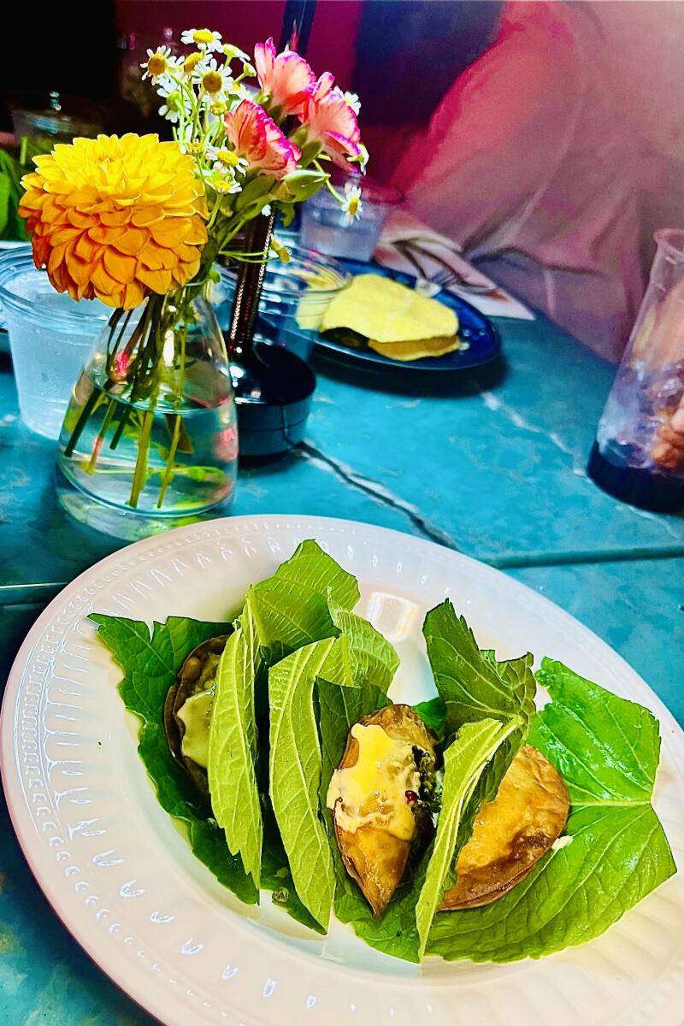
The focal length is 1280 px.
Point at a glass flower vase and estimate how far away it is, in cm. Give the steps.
Position in the image: (152, 421)
Edge pixels: (121, 535), (185, 287)
Apparent size = √((185 − 121)² + (535 − 287)²) = 256 px
Physical size ≈ 14.4 cm
Distance = focal length × physical size ÷ apparent size = 1280 × 14.4 ÷ 256 = 72.0 cm
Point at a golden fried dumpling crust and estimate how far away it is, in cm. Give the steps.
Position in the image: (380, 799)
Edge pixels: (374, 912), (392, 704)
Apparent size = √((392 − 374)² + (912 − 704)²) = 209 px
Physical size ≈ 9.3 cm
Distance = focal length × physical size ÷ apparent size = 1280 × 9.3 ÷ 209 = 57.0 cm
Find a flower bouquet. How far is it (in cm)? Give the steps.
Position in the image: (173, 258)
Edge pixels: (107, 501), (238, 50)
Apparent size = √((238 − 107)² + (501 − 50)²) = 470 px
Physical size ≈ 23.4 cm
Distance = focal length × physical size ÷ apparent size = 1280 × 23.4 ÷ 470 = 63.7 cm
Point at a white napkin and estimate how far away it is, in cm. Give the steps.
Position in the image: (451, 257)
Edge pixels: (385, 227), (533, 319)
Apparent size = √((533 − 385)² + (319 − 227)²) = 174 px
Physical size ≈ 16.2 cm
Distance = focal length × physical size ÷ apparent size = 1280 × 16.2 ÷ 174 = 119.2 cm
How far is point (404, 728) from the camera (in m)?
0.601
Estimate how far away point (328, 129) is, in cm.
63.9
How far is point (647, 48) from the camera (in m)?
1.119
